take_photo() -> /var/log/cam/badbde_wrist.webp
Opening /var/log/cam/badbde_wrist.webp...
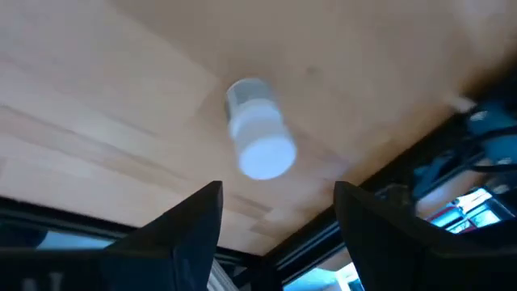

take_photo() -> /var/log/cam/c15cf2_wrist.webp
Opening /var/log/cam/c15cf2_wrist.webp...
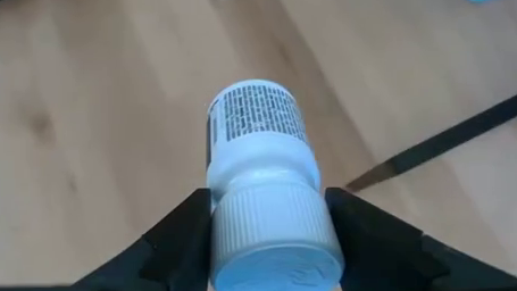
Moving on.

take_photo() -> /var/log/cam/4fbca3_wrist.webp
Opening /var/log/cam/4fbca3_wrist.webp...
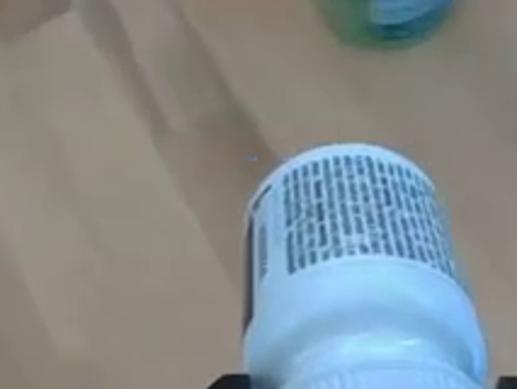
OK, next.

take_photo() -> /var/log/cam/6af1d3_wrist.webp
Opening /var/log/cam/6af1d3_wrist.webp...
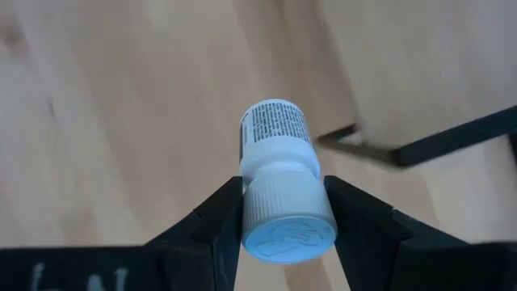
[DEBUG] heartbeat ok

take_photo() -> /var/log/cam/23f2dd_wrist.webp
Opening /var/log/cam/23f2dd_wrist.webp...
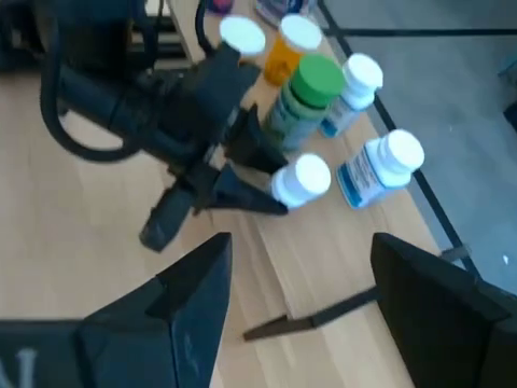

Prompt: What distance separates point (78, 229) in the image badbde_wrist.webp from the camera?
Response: ~9.6 inches

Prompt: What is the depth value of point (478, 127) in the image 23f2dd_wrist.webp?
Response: ~83.0 inches

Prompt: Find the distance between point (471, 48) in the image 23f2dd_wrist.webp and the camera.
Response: ~99.6 inches

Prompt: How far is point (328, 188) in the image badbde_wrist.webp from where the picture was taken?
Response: ~11.2 inches

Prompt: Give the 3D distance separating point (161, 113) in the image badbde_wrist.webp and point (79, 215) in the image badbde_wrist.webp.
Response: ~5.7 inches

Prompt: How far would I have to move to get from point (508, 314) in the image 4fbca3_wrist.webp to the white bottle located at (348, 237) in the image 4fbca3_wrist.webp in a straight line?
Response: ~5.4 inches

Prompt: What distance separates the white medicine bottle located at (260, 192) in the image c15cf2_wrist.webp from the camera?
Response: ~3.4 inches

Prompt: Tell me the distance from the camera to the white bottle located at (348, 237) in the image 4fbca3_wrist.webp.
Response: ~4.1 inches

